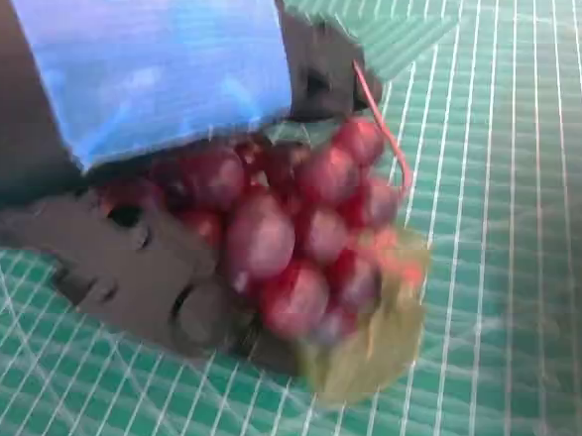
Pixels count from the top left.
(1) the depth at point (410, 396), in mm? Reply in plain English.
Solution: Looks like 115 mm.
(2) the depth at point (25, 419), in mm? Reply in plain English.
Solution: Looks like 128 mm.
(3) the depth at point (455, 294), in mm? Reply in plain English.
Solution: Looks like 130 mm.
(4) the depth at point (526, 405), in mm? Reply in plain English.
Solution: Looks like 109 mm.
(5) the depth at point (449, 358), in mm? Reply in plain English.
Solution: Looks like 119 mm.
